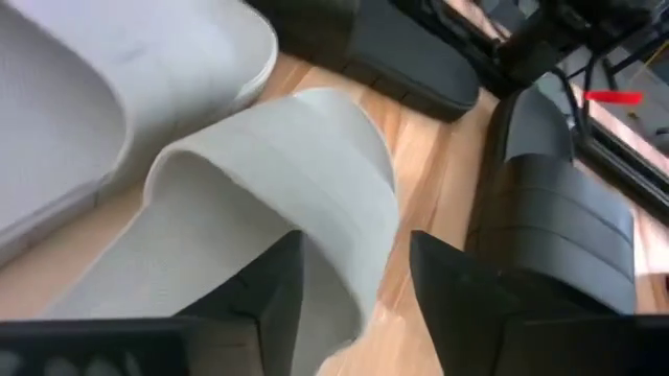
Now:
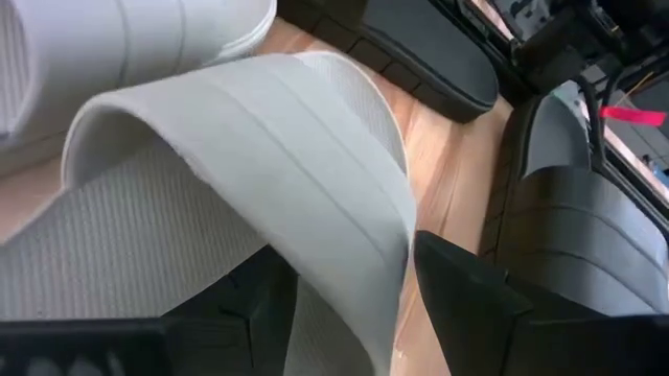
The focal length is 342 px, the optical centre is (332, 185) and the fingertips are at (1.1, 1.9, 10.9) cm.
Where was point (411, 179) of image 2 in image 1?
[400, 180]
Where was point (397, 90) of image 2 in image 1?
[387, 100]
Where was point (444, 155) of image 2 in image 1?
[433, 152]
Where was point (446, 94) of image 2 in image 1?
[431, 100]
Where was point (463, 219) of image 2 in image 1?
[452, 208]
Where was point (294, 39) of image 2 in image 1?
[294, 69]
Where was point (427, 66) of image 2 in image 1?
[410, 79]
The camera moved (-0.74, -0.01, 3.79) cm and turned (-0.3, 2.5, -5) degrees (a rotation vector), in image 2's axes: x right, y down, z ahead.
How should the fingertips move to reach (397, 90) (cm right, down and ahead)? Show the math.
In image 1: (387, 100)
Lens distortion: small
Without the rotation = (387, 100) rotated by (0.3, -2.5, 5) degrees = (379, 103)
Parallax in x = 379 − 397 = -18 px
Pixels from centre = 379 − 332 = 47 px
Depth = (focal length × move right − pixels from centre × move ahead) / parallax = (342 × (-0.74) − 47 × 3.79) / (-18) = (-253.08 − 178.13) / (-18) = -431.21 / (-18) = 24.0 cm
Right of the camera = (x − centre x) × depth / focal length = (397 − 332) × 24.0 / 342 = 4.6 cm
Down from the camera = (y − centre y) × depth / focal length = (90 − 185) × 24.0 / 342 = -6.7 cm
Offset = (right, down, depth) − fingertips = (4.6, -6.7, 24.0) − (1.1, 1.9, 10.9) = (3.5, -8.6, 13.1) cm
Between the fingers? no
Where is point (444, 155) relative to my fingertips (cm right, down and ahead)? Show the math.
In image 1: (433, 152)
Lens distortion: small
Without the rotation = (433, 152) rotated by (0.3, -2.5, 5) degrees = (420, 159)
Parallax in x = 420 − 444 = -24 px
Pixels from centre = 420 − 332 = 88 px
Depth = (focal length × move right − pixels from centre × move ahead) / parallax = (342 × (-0.74) − 88 × 3.79) / (-24) = (-253.08 − 333.52) / (-24) = -586.6 / (-24) = 24.4 cm
Right of the camera = (x − centre x) × depth / focal length = (444 − 332) × 24.4 / 342 = 8.0 cm
Down from the camera = (y − centre y) × depth / focal length = (155 − 185) × 24.4 / 342 = -2.1 cm
Offset = (right, down, depth) − fingertips = (8.0, -2.1, 24.4) − (1.1, 1.9, 10.9) = (6.9, -4.0, 13.5) cm
Between the fingers? no
